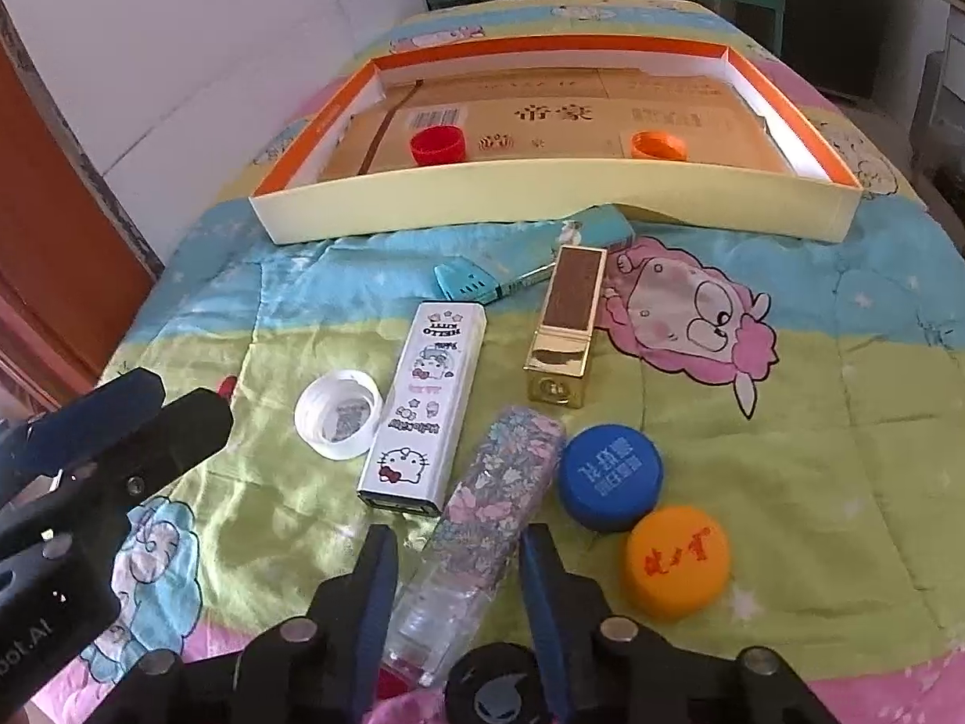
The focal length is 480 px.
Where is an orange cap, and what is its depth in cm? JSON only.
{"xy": [676, 557], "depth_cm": 11.1}
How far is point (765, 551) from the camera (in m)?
0.12
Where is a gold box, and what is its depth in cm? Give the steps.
Location: (559, 353)
Edge pixels: (539, 320), (593, 329)
Apparent span = sqrt((593 - 539)^2 + (329 - 320)^2) = 55 px
Real span ≈ 1.8 cm
Depth = focal length * real span / apparent span = 480 * 1.8 / 55 = 15.7 cm
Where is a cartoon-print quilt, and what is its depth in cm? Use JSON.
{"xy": [841, 402], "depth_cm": 13.3}
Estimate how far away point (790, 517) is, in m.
0.12
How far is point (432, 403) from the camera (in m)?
0.15
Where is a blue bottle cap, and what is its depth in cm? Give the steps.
Location: (611, 466)
Edge pixels: (610, 424), (610, 532)
Apparent span = 532 - 424 = 108 px
Real span ≈ 3.0 cm
Depth = focal length * real span / apparent span = 480 * 3.0 / 108 = 13.3 cm
